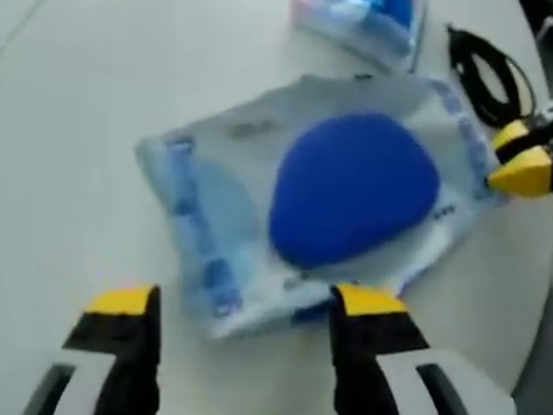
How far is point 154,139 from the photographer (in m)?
0.127

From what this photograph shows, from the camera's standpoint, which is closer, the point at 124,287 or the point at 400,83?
the point at 124,287

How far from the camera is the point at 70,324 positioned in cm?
12.6

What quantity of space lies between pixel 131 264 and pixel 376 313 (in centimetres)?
12.0

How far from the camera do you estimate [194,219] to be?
129 millimetres

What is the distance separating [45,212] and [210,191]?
0.342ft

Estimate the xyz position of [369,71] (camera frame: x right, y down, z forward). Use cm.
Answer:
(6.8, -9.2, 18.1)

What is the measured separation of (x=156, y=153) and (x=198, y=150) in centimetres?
2.1

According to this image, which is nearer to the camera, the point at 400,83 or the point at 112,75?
the point at 112,75

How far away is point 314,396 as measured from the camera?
5.75 inches

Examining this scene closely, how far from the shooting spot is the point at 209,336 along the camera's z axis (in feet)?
0.463

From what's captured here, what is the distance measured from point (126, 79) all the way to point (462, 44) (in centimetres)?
28.3

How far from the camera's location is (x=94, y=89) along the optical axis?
146 millimetres

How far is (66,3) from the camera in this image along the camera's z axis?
5.80 inches

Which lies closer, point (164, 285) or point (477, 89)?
point (164, 285)

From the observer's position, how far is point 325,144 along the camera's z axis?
15.1 centimetres

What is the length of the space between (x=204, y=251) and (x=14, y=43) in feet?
0.774

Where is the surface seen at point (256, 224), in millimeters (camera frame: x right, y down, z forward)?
(-10, 8, 141)

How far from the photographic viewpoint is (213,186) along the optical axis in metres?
0.138

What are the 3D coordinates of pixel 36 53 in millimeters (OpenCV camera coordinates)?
(-180, -111, 139)

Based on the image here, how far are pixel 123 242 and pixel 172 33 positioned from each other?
0.139 meters
